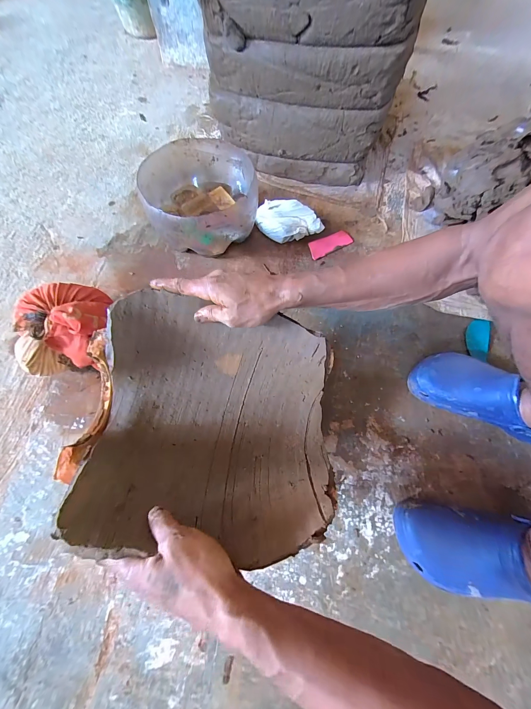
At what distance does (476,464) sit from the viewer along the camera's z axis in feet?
1.54

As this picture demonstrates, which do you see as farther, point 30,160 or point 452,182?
point 30,160

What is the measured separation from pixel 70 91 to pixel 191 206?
2.398 ft

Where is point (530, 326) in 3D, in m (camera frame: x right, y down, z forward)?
(0.207, -0.022, 0.215)

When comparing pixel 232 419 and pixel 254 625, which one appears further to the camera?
pixel 232 419

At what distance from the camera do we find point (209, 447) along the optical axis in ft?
1.33

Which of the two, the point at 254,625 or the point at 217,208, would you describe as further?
the point at 217,208

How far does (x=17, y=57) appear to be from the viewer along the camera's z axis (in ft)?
3.19

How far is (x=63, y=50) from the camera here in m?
1.01

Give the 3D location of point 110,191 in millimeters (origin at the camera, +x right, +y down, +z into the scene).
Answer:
(-404, -426, 717)

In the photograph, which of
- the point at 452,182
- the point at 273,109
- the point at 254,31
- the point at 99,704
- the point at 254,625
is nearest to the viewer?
the point at 254,625

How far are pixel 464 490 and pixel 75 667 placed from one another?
2.070 ft

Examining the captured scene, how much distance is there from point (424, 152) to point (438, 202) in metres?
0.20

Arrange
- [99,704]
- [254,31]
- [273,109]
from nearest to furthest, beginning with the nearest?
1. [99,704]
2. [254,31]
3. [273,109]

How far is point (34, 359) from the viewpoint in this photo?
1.507 feet

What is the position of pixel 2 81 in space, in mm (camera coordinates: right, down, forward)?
(-883, -917, 922)

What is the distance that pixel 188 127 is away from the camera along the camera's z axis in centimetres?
82.7

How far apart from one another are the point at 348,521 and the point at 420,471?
0.497 ft

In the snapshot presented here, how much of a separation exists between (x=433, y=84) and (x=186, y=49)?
82.5 centimetres

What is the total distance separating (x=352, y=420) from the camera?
1.649 ft

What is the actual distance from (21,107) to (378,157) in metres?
1.11

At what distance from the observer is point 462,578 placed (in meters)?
0.38

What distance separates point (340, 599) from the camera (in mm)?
404
